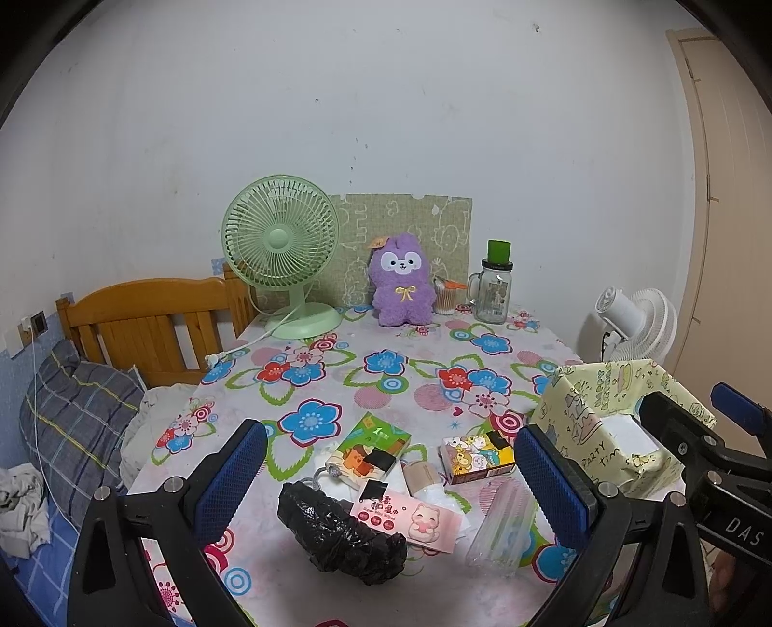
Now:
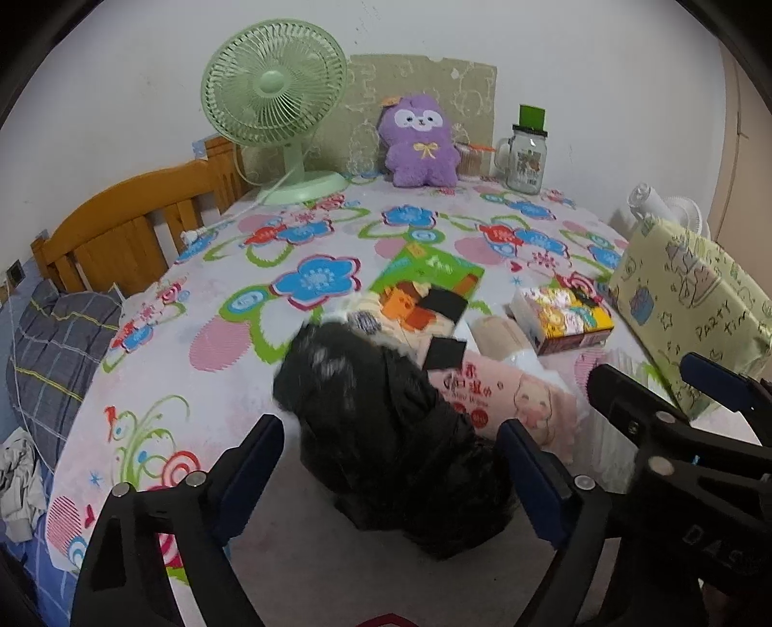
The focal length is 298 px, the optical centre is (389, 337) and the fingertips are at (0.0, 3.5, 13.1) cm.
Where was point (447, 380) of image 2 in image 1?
[373, 504]
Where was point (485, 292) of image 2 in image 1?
[425, 438]
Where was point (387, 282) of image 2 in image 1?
[348, 445]
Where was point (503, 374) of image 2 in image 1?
[407, 502]
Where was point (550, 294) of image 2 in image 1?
[469, 441]
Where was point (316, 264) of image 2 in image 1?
[311, 408]
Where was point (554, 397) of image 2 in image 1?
[442, 515]
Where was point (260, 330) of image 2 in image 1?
[272, 457]
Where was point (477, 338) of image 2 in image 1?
[406, 475]
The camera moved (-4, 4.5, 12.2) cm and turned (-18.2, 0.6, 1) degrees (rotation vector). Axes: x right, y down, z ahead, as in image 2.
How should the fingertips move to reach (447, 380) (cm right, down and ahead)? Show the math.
In image 1: (373, 504)
Lens distortion: large, but it has little effect on this depth
With the camera's turn undone = (373, 504) rotated by (18.2, -0.6, -1) degrees = (374, 396)
Parallax in x = 374 - 447 = -73 px
Pixels from centre = 374 - 389 = -15 px
Depth = (focal length · move right - pixels from centre · move ahead) / parallax = (298 · (-4) - (-15) · 12.2) / (-73) = (-1192 - (-183)) / (-73) = -1009 / (-73) = 13.8 cm
Right of the camera = (x - centre x) · depth / focal length = (447 - 389) · 13.8 / 298 = 2.7 cm
Down from the camera = (y - centre y) · depth / focal length = (380 - 337) · 13.8 / 298 = 2.0 cm
From the fingertips = (right, down, depth) - fingertips = (2.7, 2.0, 13.8) - (0.0, 3.5, 13.1) = (2.7, -1.5, 0.7) cm
If I closed now, would that point be between the fingertips? maybe
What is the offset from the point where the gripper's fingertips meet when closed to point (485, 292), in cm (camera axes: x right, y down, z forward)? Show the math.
In image 1: (425, 438)
Lens distortion: small
With the camera's turn undone = (425, 438) rotated by (18.2, -0.6, -1) degrees = (421, 339)
Parallax in x = 421 - 485 = -64 px
Pixels from centre = 421 - 389 = 32 px
Depth = (focal length · move right - pixels from centre · move ahead) / parallax = (298 · (-4) - 32 · 12.2) / (-64) = (-1192 - 390.4) / (-64) = -1582.4 / (-64) = 24.7 cm
Right of the camera ≈ 8.3 cm
Down from the camera ≈ -3.9 cm
From the fingertips = (right, down, depth) - fingertips = (8.3, -3.9, 24.7) - (0.0, 3.5, 13.1) = (8.3, -7.4, 11.6) cm
If I closed now, would that point be between the fingertips? no
